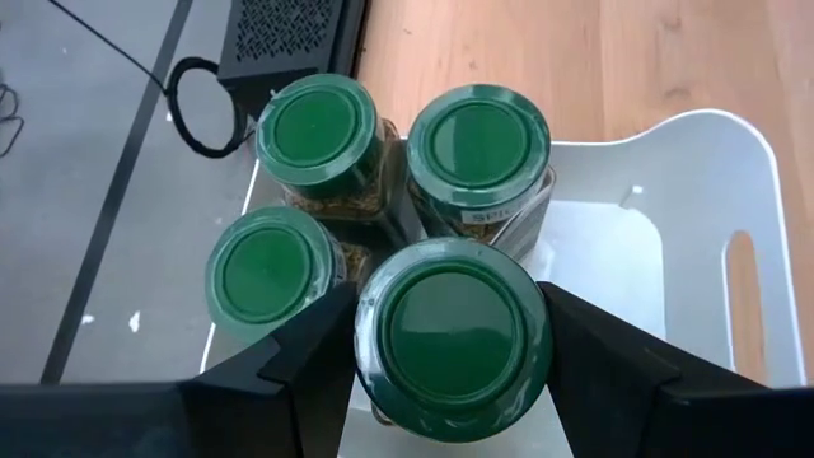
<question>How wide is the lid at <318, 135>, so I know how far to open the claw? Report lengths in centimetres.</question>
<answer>4.2 centimetres</answer>
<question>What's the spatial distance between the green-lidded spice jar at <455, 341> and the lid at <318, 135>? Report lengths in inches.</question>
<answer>3.3 inches</answer>
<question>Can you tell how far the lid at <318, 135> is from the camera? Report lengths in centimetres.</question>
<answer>13.8 centimetres</answer>
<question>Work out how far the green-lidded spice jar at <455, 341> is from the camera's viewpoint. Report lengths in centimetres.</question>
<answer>8.9 centimetres</answer>
